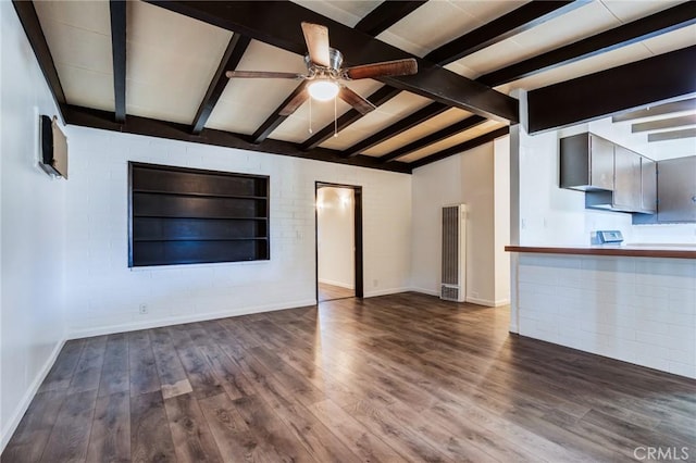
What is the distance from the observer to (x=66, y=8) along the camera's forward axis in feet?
7.31

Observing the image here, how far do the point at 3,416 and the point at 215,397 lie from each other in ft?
3.72

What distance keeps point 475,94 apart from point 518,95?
81 centimetres

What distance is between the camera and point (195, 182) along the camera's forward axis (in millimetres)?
4516

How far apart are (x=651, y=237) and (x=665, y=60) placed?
4.56 m

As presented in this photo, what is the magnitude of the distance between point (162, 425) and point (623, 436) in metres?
2.73

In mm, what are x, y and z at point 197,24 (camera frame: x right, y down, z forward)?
(-1130, -1554, 2463)

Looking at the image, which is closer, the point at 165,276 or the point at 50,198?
the point at 50,198

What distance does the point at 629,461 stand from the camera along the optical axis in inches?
66.1

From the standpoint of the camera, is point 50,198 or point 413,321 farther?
point 413,321

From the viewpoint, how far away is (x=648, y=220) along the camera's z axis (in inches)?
232

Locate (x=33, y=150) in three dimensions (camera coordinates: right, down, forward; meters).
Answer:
(-2.36, -0.61, 2.46)

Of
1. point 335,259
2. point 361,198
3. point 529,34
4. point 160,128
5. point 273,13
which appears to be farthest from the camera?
point 335,259

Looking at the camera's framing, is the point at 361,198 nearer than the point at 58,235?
No

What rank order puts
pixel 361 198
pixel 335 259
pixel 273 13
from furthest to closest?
pixel 335 259, pixel 361 198, pixel 273 13

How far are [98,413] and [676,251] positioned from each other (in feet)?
14.4

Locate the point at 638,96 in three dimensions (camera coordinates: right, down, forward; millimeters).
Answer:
(2711, -1262, 3061)

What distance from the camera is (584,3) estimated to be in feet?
7.11

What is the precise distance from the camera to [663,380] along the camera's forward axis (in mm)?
2572

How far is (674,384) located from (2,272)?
4603mm

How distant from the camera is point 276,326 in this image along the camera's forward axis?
13.6 ft

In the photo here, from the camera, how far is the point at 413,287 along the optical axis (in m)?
6.61

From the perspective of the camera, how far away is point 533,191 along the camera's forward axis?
3.99m
